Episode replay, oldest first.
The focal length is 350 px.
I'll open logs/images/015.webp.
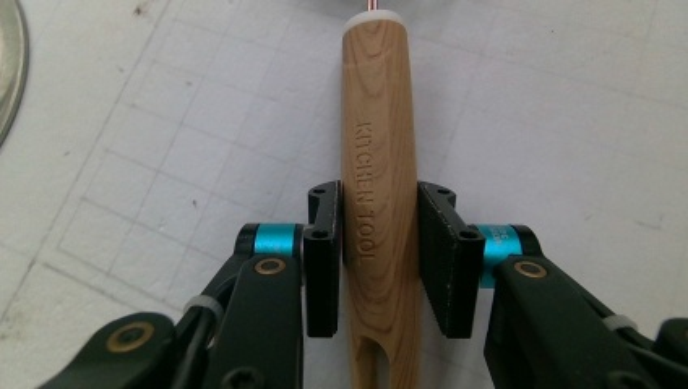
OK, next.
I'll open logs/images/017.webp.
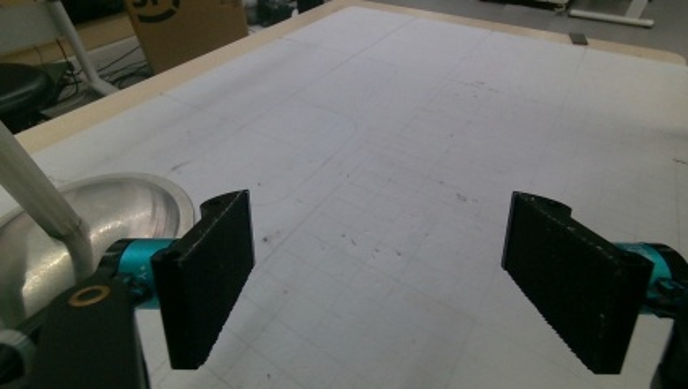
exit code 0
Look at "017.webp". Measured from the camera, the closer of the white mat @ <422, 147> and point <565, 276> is point <565, 276>.
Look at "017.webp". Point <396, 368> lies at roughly 17.7 centimetres from the camera.
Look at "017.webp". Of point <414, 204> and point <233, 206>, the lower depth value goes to point <233, 206>.
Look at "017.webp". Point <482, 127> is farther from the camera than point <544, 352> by 16.1 centimetres.
